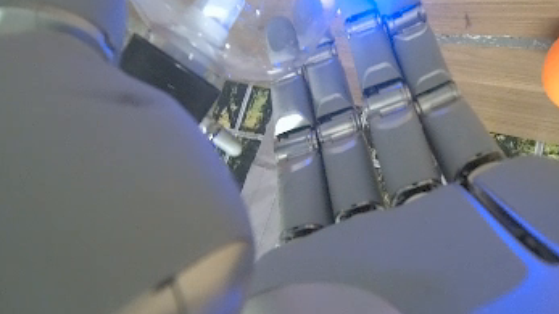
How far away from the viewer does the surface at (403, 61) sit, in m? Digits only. 0.122
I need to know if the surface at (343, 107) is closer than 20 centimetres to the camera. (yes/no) Yes
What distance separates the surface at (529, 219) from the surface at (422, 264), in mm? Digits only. 23
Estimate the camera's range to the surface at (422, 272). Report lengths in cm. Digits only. 6.8
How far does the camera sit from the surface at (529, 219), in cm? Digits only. 6.6
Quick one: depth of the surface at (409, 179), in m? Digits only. 0.103
